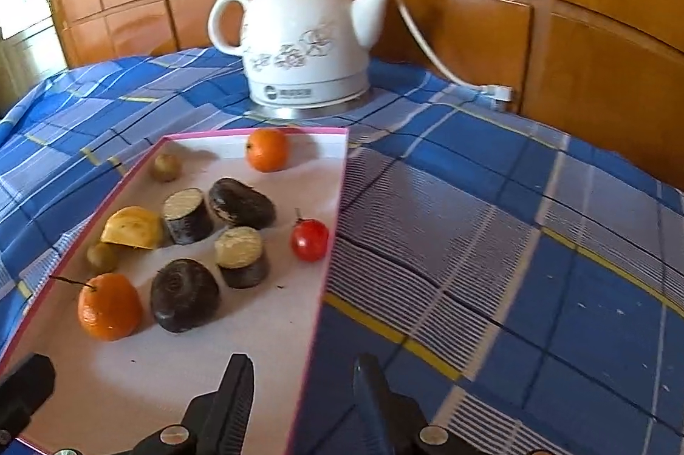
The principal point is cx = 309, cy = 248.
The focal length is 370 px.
How is the white ceramic kettle positioned relative to the camera? Give its x, y, z in cm, where the axes are x forward, y right, z up.
=> (32.8, 0.3, 23.1)
